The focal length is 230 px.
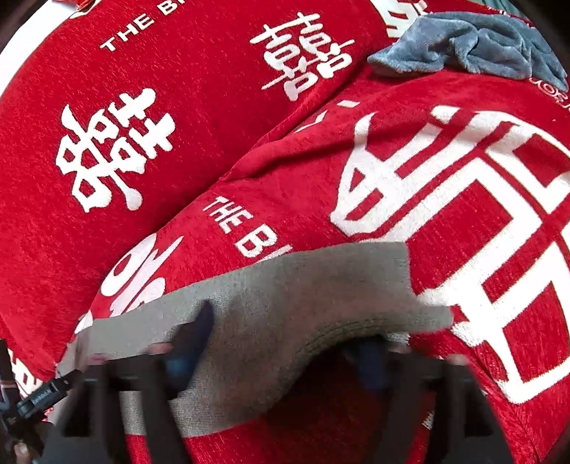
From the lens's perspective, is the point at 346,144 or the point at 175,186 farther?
the point at 175,186

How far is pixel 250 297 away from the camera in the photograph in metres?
0.14

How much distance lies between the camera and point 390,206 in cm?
16.2

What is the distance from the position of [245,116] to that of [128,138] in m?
0.17

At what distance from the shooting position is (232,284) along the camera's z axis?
0.513 feet

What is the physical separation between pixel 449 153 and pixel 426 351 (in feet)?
0.47

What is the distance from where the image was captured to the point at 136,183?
0.26m

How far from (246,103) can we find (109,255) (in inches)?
12.56

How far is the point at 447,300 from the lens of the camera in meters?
0.10

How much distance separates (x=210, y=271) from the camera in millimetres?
195

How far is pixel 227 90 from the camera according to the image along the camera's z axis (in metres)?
0.28

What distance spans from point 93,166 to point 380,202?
1.154ft

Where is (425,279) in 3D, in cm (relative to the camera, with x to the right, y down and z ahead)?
(8.8, 2.8, 11.9)

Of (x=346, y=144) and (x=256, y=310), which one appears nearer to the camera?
(x=256, y=310)

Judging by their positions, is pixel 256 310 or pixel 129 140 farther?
pixel 129 140

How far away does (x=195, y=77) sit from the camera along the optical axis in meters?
0.25

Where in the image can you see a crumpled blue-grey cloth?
(466,43)

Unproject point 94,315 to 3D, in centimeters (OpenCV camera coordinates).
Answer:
(-32.2, 13.7, 26.1)

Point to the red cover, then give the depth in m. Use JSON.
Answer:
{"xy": [209, 123], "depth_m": 0.284}
